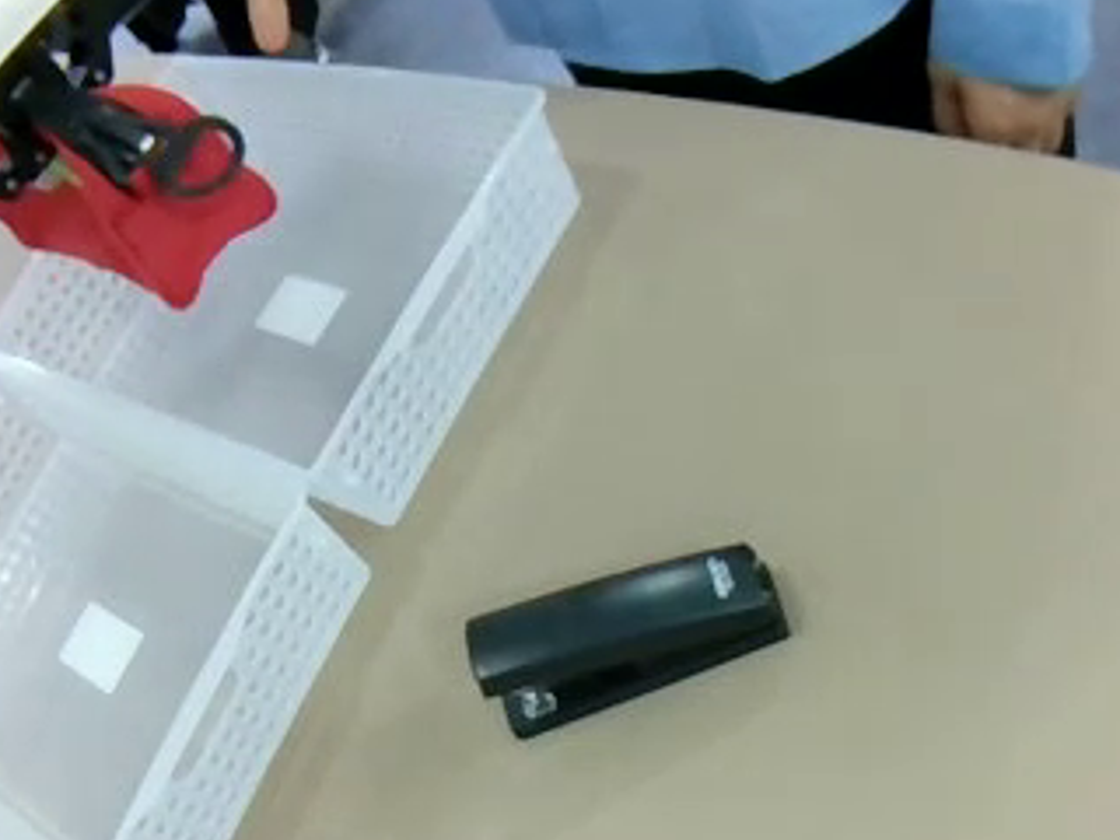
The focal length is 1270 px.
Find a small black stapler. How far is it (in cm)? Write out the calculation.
Position in the image: (568, 656)
Edges: (481, 684), (770, 587)
Size in pixels = √((770 − 481)² + (684 − 587)²) = 305 px
Real size ≈ 11.2 cm
Distance from the camera = focal length × real size ÷ size in pixels = 1270 × 11.2 ÷ 305 = 46.6 cm
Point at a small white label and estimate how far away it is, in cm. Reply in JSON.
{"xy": [103, 642], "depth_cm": 61.9}
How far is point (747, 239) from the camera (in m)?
0.568
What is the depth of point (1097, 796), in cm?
42.0
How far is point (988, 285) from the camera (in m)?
0.514
